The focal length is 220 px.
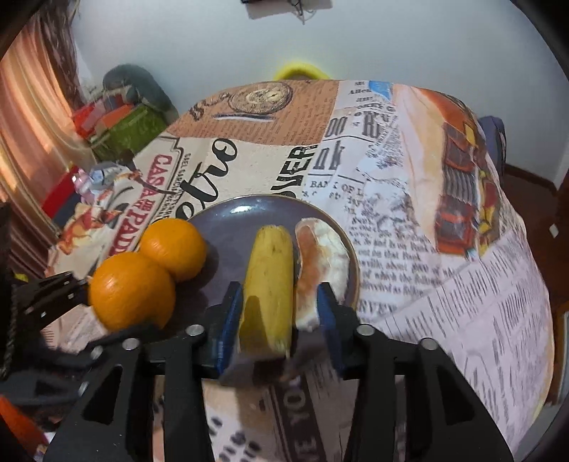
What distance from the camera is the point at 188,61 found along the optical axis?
0.920 meters

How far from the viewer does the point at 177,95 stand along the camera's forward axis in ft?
3.711

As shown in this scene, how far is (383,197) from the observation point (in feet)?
0.703

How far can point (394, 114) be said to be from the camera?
0.269 meters

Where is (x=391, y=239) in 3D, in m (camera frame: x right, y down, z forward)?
(0.104, 0.004, 0.184)

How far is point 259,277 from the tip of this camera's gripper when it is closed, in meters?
0.026

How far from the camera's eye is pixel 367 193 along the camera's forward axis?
228mm

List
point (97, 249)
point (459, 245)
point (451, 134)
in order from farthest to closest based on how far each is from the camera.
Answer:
point (97, 249) → point (451, 134) → point (459, 245)

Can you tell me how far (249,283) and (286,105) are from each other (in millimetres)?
359

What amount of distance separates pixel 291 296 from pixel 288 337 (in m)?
0.030

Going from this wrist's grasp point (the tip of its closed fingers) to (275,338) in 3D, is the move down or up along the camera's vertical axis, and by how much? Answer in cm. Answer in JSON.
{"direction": "down", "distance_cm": 2.7}

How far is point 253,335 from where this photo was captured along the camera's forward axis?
0.126 m

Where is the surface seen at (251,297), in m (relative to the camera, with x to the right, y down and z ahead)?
(-0.017, 0.041, 0.140)

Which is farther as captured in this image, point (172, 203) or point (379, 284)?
point (172, 203)

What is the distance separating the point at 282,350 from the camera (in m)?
0.124

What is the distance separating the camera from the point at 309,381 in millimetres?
133

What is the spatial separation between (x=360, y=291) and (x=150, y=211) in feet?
1.017

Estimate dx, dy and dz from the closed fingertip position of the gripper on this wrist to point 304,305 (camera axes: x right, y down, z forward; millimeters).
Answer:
(18, 14, 23)

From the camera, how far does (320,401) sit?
0.401 ft

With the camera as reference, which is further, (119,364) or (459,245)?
(459,245)

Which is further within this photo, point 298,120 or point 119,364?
point 298,120

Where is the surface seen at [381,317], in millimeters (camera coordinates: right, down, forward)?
(80, 64, 148)

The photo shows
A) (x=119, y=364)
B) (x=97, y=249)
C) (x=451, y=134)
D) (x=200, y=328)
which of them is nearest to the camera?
(x=119, y=364)

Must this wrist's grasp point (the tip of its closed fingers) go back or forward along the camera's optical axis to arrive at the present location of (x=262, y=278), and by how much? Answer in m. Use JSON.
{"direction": "forward", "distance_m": 0.019}

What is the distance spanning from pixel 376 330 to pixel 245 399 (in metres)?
0.119

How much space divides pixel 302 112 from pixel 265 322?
1.168ft

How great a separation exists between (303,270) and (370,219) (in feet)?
0.294
